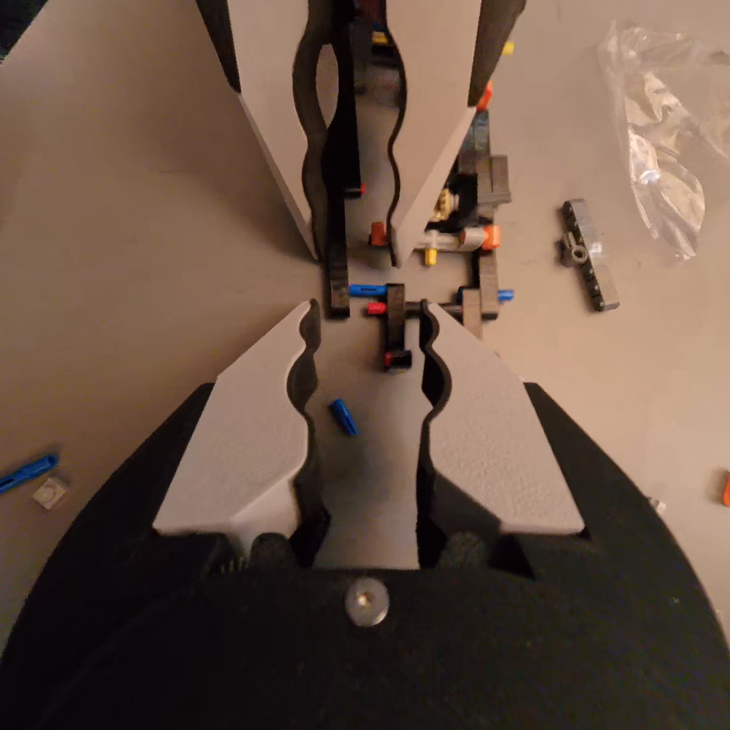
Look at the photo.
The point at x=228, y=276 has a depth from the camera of 16.0 centimetres.
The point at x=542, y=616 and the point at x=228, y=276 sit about 15.4 centimetres from each other.
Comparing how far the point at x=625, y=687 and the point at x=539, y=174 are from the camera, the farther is the point at x=539, y=174.
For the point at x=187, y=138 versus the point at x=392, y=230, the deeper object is the point at x=187, y=138.
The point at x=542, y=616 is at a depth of 5.0 centimetres.
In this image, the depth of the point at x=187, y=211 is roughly 16.2 centimetres.
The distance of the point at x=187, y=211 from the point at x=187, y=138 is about 3.6 centimetres.
